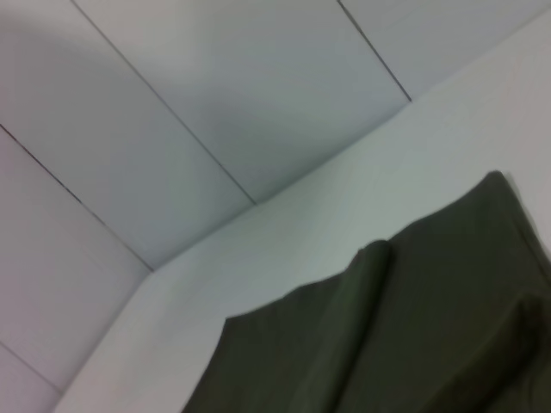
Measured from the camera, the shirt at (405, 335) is 44.7 centimetres away.
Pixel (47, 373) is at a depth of 105.7 centimetres.
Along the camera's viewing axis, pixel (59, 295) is 113.5 centimetres out.
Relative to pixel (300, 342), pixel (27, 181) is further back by 61.3 centimetres.
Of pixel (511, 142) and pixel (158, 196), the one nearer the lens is pixel (511, 142).
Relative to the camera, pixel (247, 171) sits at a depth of 109.1 centimetres.
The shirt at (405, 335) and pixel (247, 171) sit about 69.3 centimetres from each other.
